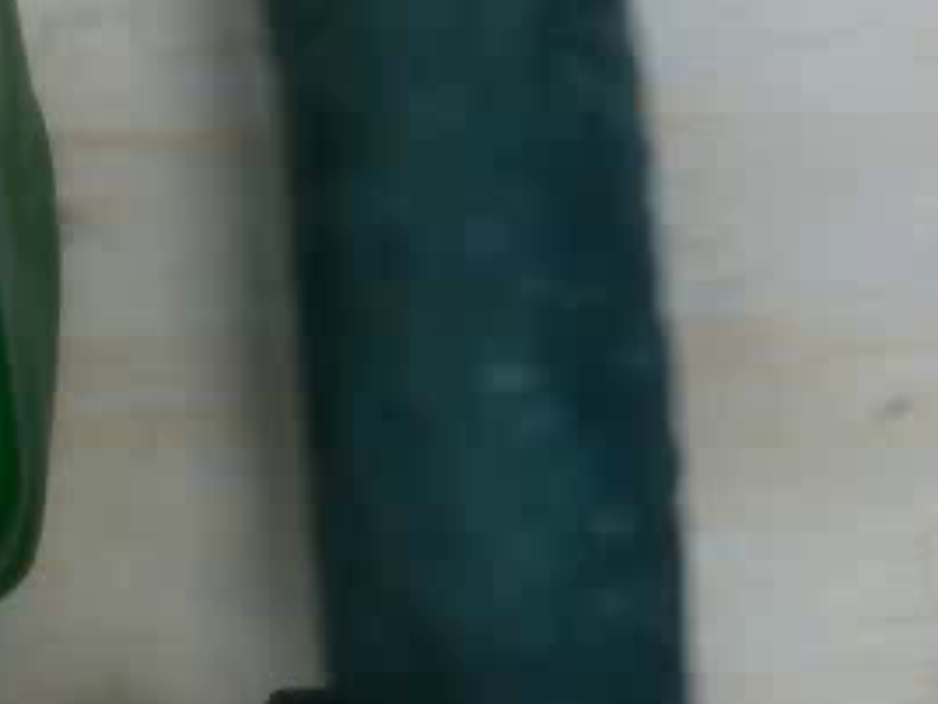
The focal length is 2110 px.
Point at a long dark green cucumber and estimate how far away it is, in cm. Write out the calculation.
Position in the image: (484, 348)
Edge pixels: (308, 384), (667, 351)
Apparent size = √((667 − 308)² + (384 − 351)²) = 361 px
Physical size ≈ 3.8 cm
Distance from the camera = focal length × physical size ÷ apparent size = 2110 × 3.8 ÷ 361 = 22.2 cm
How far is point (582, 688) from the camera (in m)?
0.204
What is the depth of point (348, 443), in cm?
20.9
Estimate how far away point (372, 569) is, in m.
0.207
